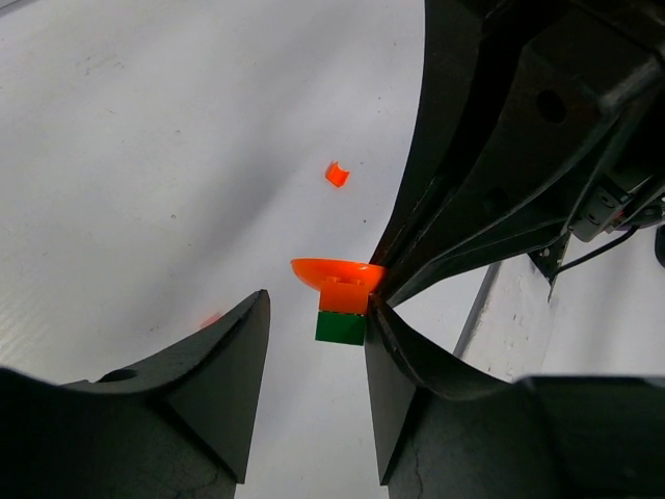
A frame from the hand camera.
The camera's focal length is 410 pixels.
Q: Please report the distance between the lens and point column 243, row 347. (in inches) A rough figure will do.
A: Estimated at 4 in.
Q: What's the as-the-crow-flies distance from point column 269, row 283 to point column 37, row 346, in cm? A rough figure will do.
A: 15 cm or so.
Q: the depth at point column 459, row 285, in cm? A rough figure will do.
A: Depth: 43 cm.
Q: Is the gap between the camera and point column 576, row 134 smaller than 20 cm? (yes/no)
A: yes
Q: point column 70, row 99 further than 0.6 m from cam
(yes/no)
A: no
